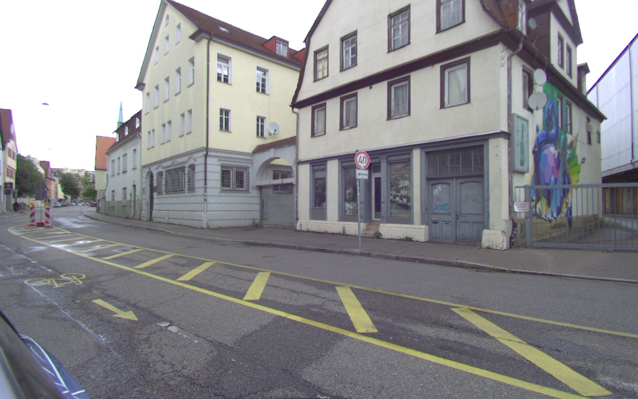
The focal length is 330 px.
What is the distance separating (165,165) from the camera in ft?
77.0

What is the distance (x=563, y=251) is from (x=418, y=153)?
5.43m

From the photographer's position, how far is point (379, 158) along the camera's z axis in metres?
13.9

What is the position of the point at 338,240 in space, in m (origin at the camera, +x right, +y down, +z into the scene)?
(0.95, 1.63, 13.12)

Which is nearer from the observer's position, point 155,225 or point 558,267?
point 558,267

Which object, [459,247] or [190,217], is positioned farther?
[190,217]

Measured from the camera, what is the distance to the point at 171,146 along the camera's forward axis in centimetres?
2236

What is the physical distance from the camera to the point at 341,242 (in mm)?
12732

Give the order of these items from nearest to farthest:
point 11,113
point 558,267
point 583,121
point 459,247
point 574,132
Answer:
point 558,267
point 459,247
point 574,132
point 583,121
point 11,113

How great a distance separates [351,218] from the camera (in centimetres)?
1490

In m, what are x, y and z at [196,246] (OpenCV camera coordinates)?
(-4.34, 1.74, 12.27)

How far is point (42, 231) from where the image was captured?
18.7 meters

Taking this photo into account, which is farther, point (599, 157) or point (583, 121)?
point (599, 157)

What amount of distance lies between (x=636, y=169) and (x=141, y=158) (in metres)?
45.3

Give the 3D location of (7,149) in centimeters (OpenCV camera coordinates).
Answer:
(-4173, -651, 4508)

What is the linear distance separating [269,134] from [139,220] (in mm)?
14462

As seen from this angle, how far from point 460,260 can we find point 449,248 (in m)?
2.19

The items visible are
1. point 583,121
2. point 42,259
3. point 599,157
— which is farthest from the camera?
point 599,157

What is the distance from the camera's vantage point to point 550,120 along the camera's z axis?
13941mm

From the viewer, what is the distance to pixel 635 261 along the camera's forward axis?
26.7 feet

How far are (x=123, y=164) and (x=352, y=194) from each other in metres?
27.5

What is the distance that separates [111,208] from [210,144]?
24202mm

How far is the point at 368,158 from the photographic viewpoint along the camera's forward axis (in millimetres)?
11198
